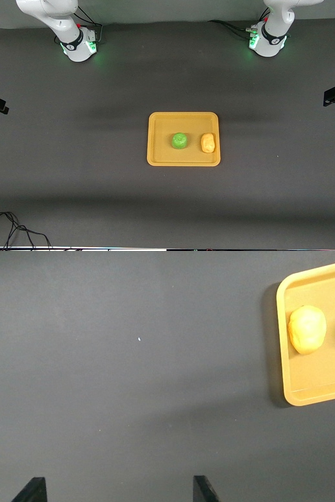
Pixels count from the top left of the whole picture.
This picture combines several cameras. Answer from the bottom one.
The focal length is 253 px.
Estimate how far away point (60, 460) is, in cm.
59.4
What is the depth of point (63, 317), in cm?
51.0
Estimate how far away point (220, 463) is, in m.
0.595
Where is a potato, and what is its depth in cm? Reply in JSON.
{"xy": [308, 329], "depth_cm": 46.9}
